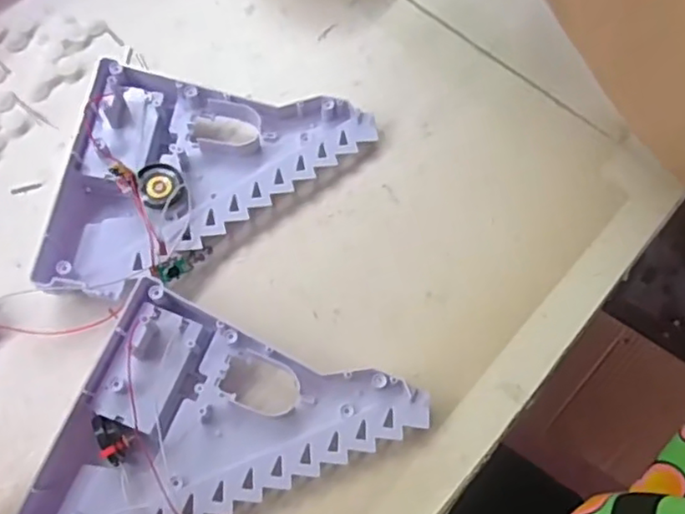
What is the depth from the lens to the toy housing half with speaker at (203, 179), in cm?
34.7
